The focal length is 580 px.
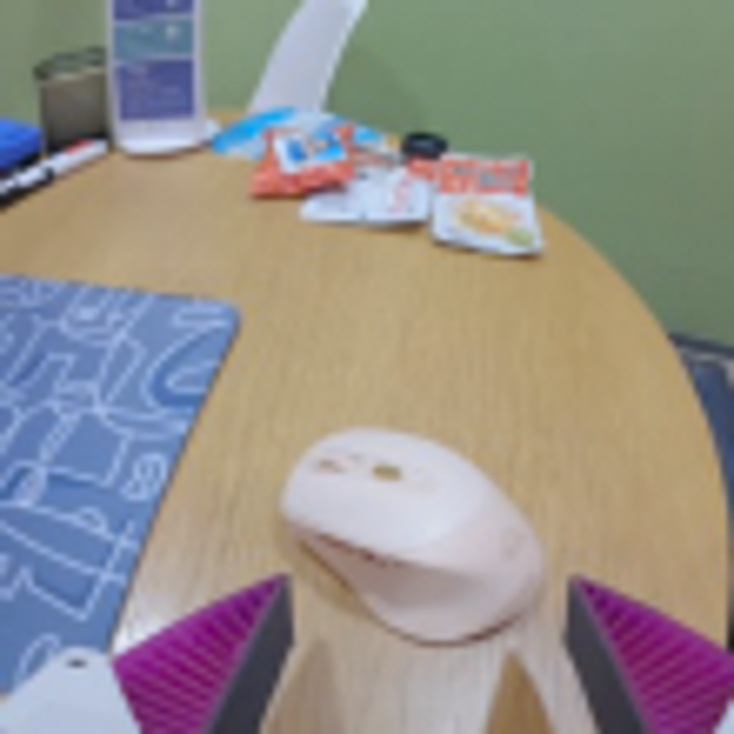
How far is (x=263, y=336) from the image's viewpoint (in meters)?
0.334

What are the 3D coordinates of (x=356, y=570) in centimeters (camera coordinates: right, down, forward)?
(-0.5, 7.8, 21.5)

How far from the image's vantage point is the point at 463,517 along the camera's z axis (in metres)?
0.210

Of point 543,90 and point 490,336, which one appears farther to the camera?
point 543,90

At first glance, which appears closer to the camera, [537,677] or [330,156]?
[537,677]

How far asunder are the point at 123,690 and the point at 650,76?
1354 mm

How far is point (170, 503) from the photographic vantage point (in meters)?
0.248

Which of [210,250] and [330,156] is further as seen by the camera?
[330,156]

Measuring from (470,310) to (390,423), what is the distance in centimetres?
11.1

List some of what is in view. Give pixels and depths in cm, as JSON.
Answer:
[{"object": "round wooden table", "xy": [150, 196], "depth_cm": 45.7}, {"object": "mouse", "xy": [417, 537], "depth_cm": 20.2}, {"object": "grey patterned mat", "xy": [16, 443], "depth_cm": 25.9}]

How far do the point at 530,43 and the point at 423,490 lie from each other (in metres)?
1.164

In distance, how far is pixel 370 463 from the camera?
0.756 ft

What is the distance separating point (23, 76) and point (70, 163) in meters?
1.165

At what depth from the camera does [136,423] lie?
0.276 meters

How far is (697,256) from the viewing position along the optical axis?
52.07 inches

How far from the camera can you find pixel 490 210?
45.9 cm

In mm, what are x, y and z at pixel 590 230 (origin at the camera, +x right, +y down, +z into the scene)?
(545, -341, 1340)

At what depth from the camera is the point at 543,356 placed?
339 millimetres
